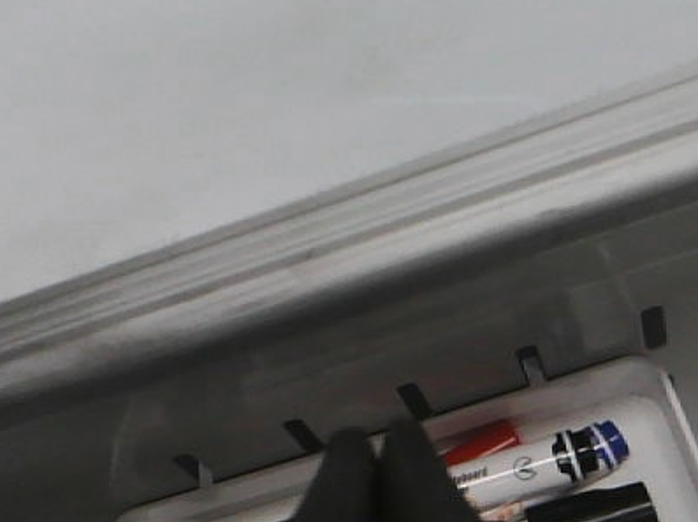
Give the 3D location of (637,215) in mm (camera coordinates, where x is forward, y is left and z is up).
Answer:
(151, -51, 8)

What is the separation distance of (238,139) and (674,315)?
0.162 m

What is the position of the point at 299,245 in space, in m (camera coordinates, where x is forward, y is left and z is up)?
(0.161, 0.009, 0.003)

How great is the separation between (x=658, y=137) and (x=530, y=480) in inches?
6.29

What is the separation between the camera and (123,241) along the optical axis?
170mm

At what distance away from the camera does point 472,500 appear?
0.919ft

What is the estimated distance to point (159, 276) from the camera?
0.168 m

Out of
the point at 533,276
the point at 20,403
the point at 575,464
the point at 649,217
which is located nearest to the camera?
the point at 649,217

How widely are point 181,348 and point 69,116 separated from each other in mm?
50

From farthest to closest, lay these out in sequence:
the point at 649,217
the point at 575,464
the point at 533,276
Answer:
the point at 575,464 → the point at 533,276 → the point at 649,217

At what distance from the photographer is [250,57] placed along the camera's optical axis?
0.163 m

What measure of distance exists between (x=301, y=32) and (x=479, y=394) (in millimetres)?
169

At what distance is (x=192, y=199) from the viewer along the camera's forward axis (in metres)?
0.167

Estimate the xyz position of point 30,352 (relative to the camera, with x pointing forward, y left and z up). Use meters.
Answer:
(0.173, 0.063, -0.018)

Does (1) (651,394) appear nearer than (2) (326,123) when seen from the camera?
No

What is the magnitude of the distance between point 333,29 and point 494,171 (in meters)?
0.040

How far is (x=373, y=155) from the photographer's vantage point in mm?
159

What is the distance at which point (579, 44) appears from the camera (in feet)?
0.499

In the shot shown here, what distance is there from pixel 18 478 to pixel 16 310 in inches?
5.45

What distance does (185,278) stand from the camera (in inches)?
6.54

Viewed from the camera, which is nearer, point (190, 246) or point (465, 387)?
point (190, 246)

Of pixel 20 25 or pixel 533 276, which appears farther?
pixel 533 276

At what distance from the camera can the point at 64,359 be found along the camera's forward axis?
171 mm
